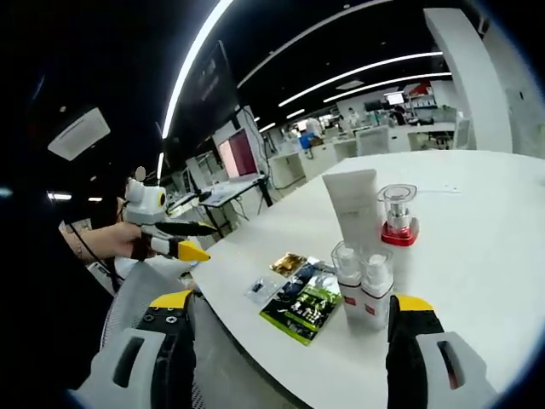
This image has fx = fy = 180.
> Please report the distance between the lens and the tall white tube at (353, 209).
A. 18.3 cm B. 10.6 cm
A.
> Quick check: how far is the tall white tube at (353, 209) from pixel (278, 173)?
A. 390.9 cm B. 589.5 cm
A.
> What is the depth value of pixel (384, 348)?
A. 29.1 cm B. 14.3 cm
B.
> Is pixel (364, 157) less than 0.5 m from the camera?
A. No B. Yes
A.
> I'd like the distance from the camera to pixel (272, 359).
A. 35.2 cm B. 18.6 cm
B.
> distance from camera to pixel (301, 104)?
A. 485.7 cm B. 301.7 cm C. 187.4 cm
A.
